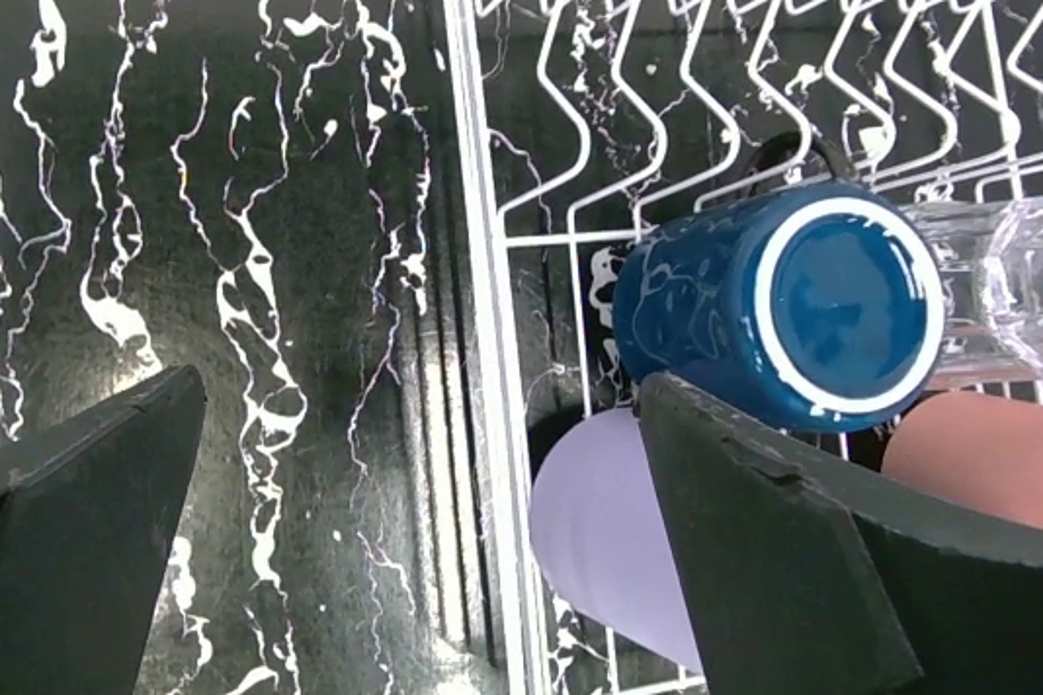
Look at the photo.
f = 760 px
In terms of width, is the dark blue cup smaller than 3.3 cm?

no

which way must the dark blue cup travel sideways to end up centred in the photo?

left

